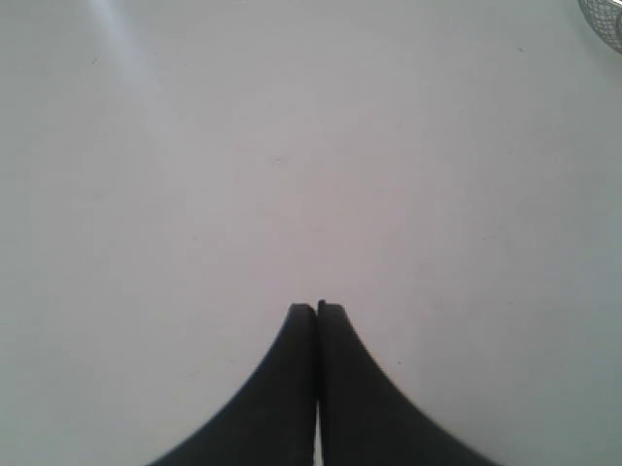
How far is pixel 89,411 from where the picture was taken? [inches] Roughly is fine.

Its depth is about 9 in.

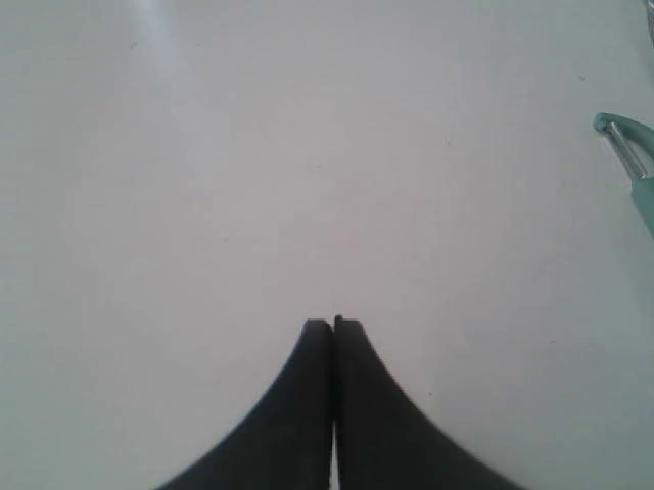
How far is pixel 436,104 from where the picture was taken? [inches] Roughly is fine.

Its depth is about 14 in.

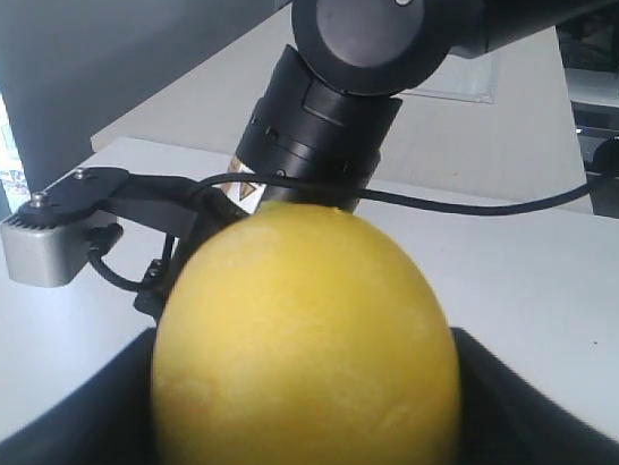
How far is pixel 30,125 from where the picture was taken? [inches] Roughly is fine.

Its depth is about 39 in.

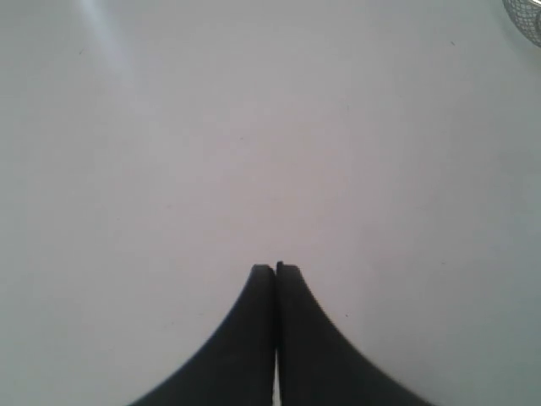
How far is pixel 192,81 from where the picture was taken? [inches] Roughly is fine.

Its depth is about 15 in.

